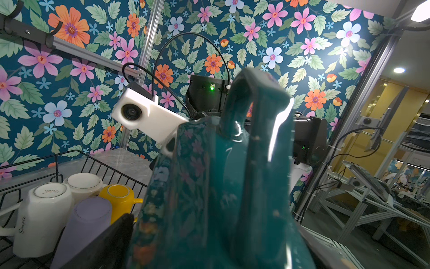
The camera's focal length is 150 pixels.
Between the yellow mug seen at 118,198 and the lilac tumbler seen at 86,223, which lies closer to the gripper fingers?
Answer: The lilac tumbler
